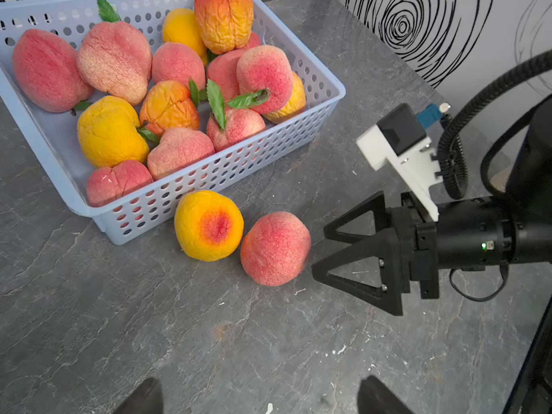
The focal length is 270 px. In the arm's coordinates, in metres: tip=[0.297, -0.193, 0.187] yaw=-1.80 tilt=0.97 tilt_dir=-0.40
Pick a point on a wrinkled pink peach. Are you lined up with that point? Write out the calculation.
Wrinkled pink peach: at (48, 79)
Spot straight below the gripper: (213, 385)
Gap right in the image ≈ -0.199 m
Gap up in the image ≈ 0.270 m
Image right, in the arm's axes = (cos(yaw), sin(yaw)) = (cos(-1.80), sin(-1.80)) = (-0.227, -0.974)
Image up, in the arm's axes = (-sin(yaw), cos(yaw)) = (0.974, -0.227)
Move = gap right * image right + gap up * image up = -0.199 * (-0.227, -0.974) + 0.270 * (0.974, -0.227) = (0.308, 0.133) m
Target = tip + move = (0.297, -0.193) + (0.308, 0.133) = (0.605, -0.060) m
Distance to move = sqrt(0.308^2 + 0.133^2) = 0.335 m
Lined up (within 0.02 m)? 0.335 >= 0.02, so no
